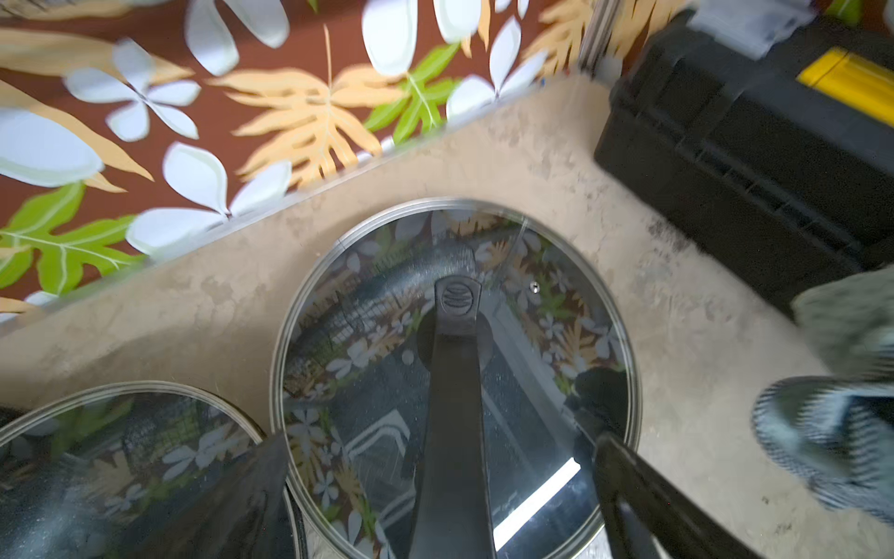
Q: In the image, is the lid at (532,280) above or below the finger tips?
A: In the image, the lid at (532,280) is above the finger tips.
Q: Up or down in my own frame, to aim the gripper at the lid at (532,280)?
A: Go down.
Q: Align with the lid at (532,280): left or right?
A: Should be right.
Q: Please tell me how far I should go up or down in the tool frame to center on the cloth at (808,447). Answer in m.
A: The gripper should go 0.066 m down.
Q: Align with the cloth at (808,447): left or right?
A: Should be right.
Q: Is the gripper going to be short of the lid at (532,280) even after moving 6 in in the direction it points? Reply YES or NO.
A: YES
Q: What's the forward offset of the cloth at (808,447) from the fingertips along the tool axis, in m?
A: 0.049 m or so.
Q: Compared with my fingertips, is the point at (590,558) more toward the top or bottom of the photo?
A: The point at (590,558) is closer to the bottom edge than the fingertips.
